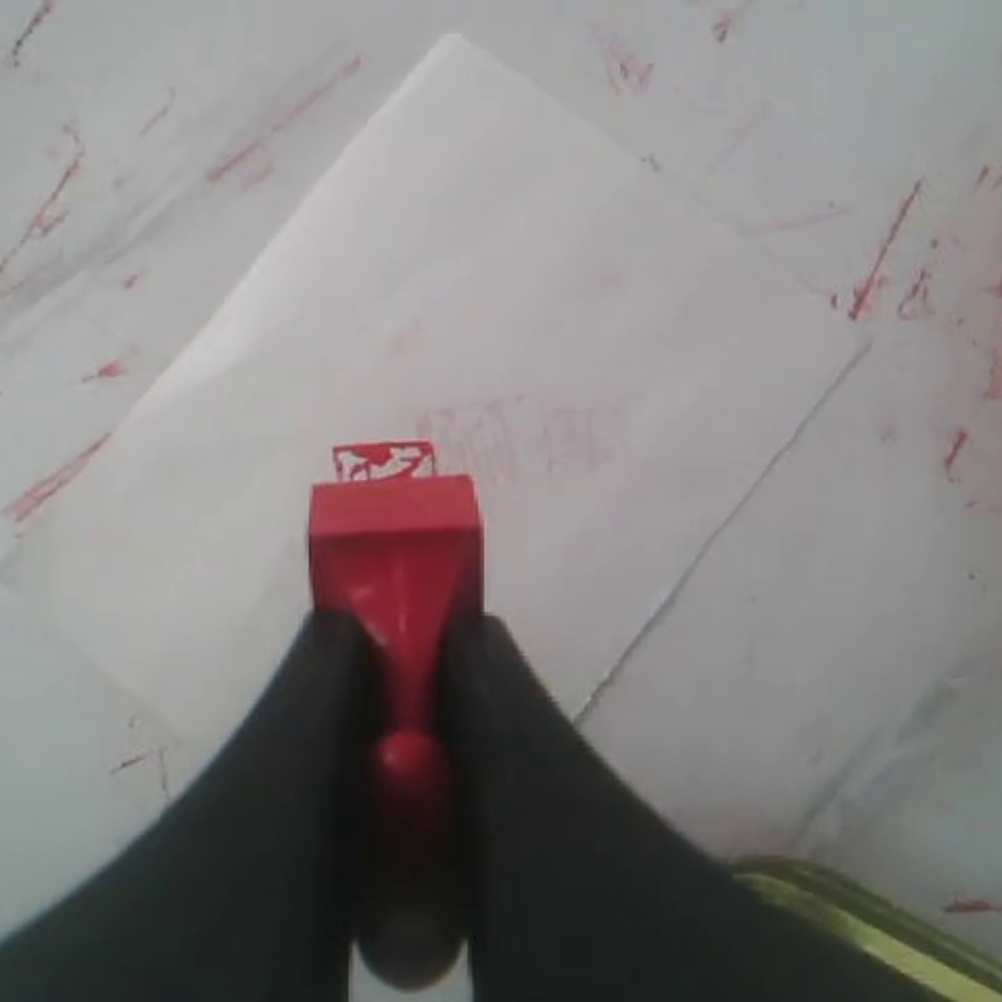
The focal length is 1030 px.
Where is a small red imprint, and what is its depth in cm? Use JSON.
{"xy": [378, 458], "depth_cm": 20.2}
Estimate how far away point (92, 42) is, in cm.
21.5
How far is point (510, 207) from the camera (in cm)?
20.8
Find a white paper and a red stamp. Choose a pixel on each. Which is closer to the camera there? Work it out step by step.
White paper: at (460, 358), depth: about 20.4 cm
Red stamp: at (391, 539), depth: about 11.3 cm
Comparison: 11.3 < 20.4
Closer to the camera: red stamp
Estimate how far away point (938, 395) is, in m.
0.201
